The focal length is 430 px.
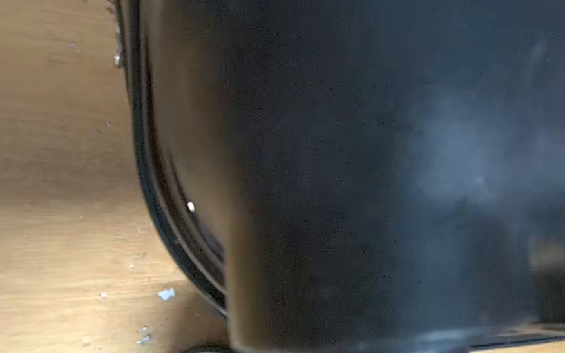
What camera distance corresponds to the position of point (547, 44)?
0.053 metres

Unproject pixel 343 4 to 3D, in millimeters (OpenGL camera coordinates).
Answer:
(8, 19, -53)

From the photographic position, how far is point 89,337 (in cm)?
23.9

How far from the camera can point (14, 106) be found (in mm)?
255

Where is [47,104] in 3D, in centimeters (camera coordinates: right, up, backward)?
(-11.5, 3.2, -25.8)

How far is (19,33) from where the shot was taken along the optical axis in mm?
263

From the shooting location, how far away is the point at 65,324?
238mm

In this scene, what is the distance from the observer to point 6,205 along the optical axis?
0.245m

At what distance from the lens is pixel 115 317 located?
0.243 metres

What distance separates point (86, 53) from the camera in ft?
0.879

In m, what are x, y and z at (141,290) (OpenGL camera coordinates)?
(-0.072, -0.058, -0.248)

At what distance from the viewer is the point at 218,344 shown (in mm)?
249
